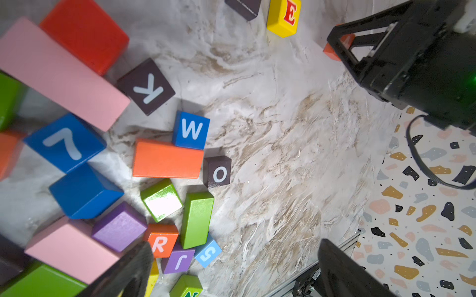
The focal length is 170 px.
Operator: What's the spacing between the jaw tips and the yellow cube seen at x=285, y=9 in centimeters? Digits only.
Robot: 21
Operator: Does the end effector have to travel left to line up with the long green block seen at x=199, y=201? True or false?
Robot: True
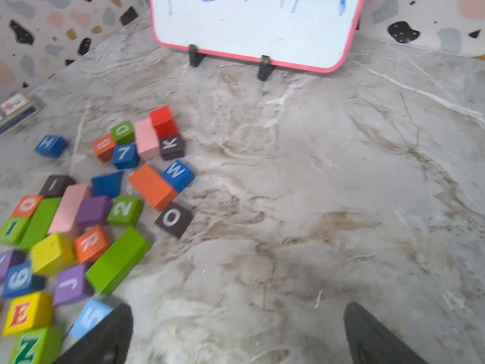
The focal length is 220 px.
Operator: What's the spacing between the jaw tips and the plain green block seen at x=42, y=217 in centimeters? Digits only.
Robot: 28
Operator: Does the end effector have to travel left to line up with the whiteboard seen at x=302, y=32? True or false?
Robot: False
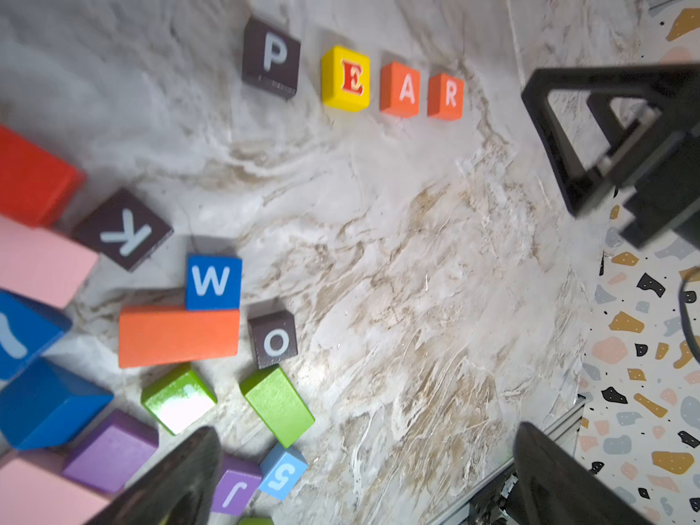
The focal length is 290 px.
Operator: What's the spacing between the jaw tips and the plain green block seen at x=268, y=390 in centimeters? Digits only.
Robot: 13
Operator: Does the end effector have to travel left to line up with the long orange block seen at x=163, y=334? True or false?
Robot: True
